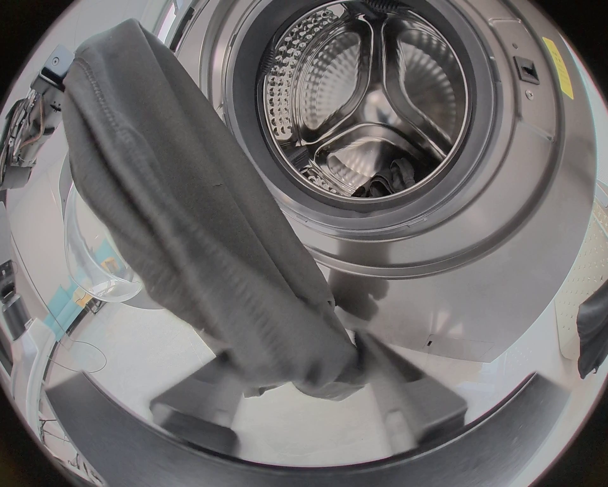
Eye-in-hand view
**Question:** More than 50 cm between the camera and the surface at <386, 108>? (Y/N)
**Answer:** N

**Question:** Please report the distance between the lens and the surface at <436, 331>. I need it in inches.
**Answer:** Approximately 7.8 in.

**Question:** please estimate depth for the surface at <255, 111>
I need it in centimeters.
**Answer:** Estimated at 22.2 cm.

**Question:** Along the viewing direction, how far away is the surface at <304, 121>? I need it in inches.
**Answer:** It's roughly 16.5 in from the lens.

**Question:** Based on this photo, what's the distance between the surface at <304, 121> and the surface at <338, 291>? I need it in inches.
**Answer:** Around 18.5 in.

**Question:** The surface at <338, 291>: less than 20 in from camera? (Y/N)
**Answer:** Y

